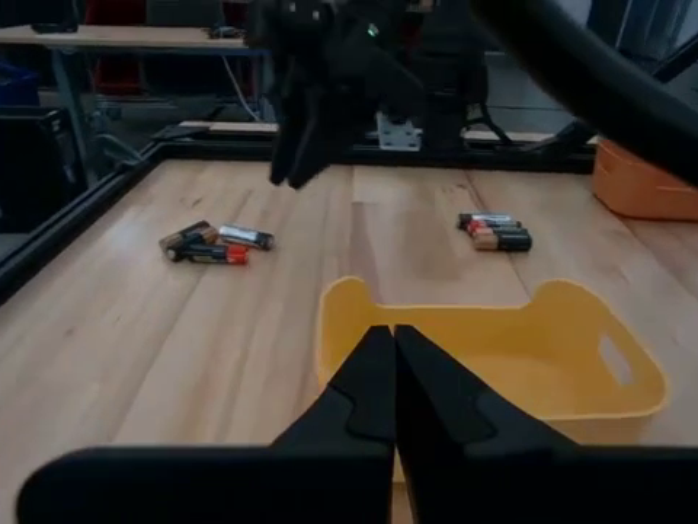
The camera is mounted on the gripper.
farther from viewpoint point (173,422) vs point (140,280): point (140,280)
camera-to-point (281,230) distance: 450 millimetres
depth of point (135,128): 3335 millimetres
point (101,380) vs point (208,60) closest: point (101,380)
